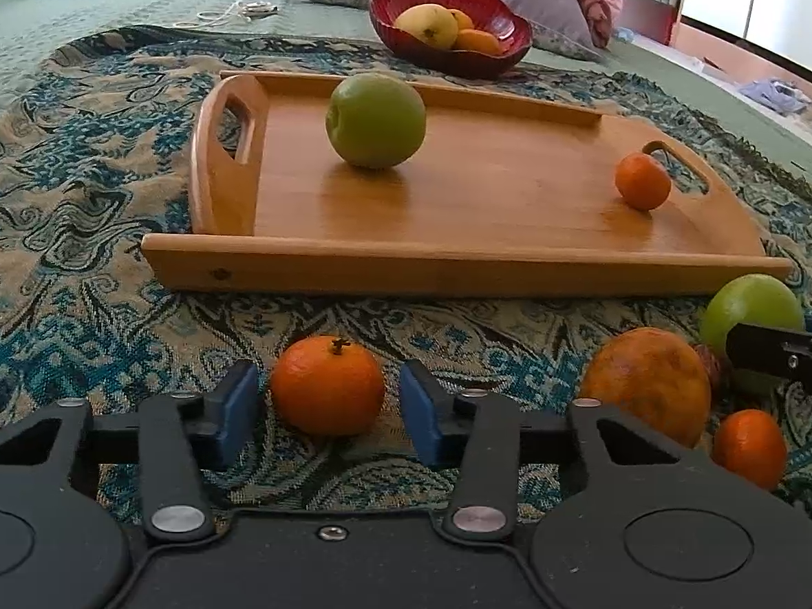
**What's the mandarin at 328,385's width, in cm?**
3.5 cm

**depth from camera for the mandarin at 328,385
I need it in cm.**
14.7 cm

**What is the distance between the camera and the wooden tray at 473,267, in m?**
0.209 m

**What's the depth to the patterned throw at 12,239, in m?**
0.229 m

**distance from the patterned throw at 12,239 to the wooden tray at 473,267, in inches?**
8.9 in

